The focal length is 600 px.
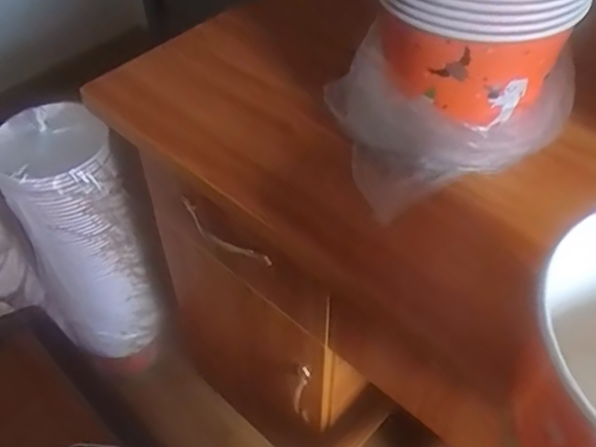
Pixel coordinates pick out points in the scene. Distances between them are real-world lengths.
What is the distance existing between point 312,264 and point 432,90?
185mm

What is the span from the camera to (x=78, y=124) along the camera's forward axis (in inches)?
33.22

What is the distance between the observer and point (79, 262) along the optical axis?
93.2 centimetres

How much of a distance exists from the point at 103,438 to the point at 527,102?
584 mm

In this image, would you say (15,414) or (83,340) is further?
(83,340)

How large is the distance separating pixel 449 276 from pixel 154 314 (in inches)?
28.38

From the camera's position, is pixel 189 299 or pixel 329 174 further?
pixel 189 299

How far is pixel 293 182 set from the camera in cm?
54.3

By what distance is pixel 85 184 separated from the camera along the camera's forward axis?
31.75 inches

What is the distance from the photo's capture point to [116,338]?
3.548 feet

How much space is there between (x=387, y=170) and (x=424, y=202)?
5.2cm

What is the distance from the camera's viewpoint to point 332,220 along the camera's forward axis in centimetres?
53.8

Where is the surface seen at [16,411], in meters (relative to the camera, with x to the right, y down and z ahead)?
(-0.337, 0.225, 0.708)

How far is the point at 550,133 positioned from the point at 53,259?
2.422 feet

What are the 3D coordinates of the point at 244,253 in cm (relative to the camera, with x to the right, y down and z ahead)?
(-5.5, 3.1, 61.4)

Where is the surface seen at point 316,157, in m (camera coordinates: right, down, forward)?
(0.017, -0.059, 0.542)

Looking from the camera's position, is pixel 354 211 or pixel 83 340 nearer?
pixel 354 211

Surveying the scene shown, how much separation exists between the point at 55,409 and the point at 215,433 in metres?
0.470

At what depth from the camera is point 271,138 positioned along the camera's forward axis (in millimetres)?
709

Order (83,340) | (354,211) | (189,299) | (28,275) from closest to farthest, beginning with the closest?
(354,211) → (189,299) → (28,275) → (83,340)

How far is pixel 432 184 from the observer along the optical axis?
1.694 feet

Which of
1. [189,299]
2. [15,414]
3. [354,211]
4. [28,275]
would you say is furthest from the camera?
[28,275]

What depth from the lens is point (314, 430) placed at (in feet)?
2.610
